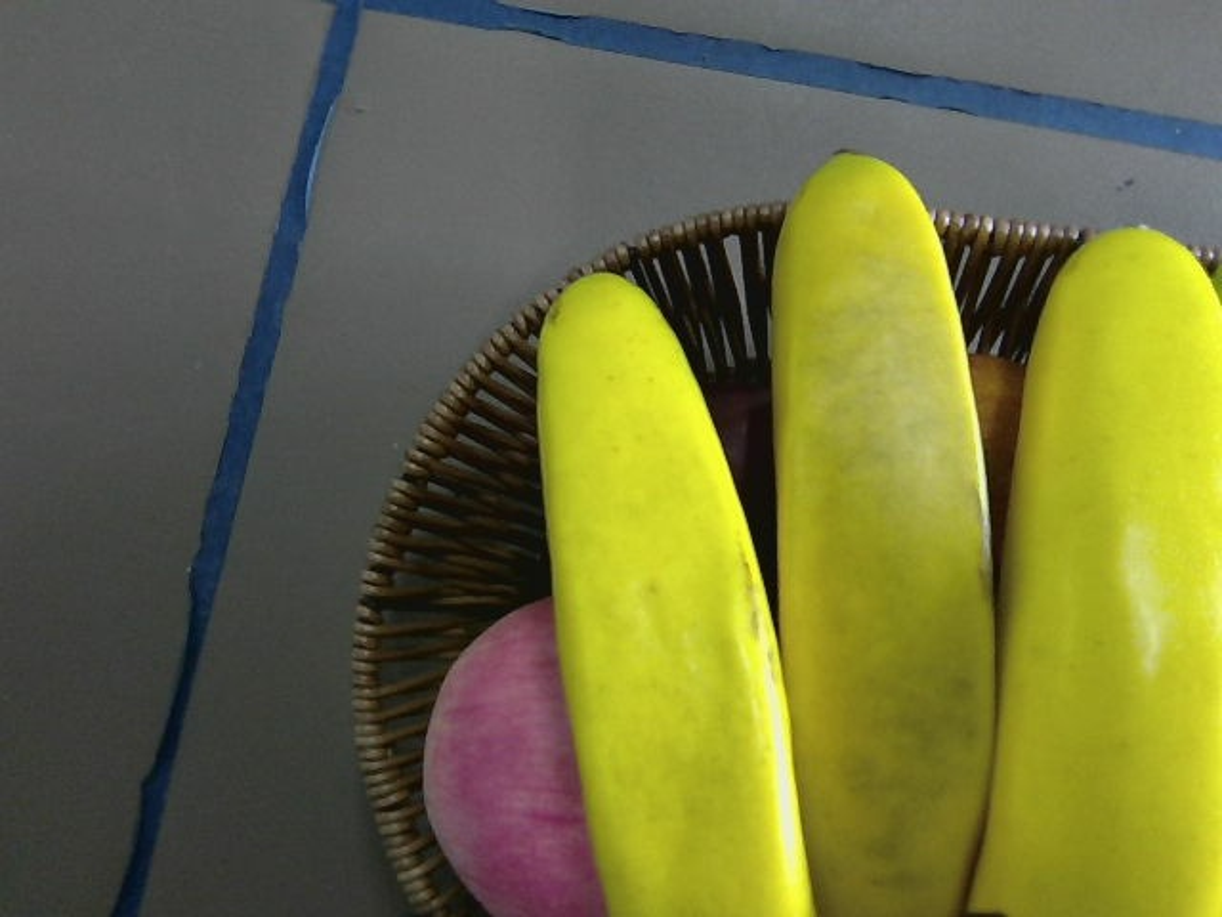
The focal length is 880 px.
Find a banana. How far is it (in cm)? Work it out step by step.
Position in the image: (617, 568)
Endpoints: (558, 618), (763, 585)
Size in the image = √((763 - 558)² + (618 - 585)²) = 208 px
Actual size ≈ 3.7 cm
Distance = focal length × actual size / size in the image = 880 × 3.7 / 208 = 15.7 cm
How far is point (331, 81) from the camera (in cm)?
28.0
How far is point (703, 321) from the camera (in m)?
0.239
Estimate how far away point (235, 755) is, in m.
0.271
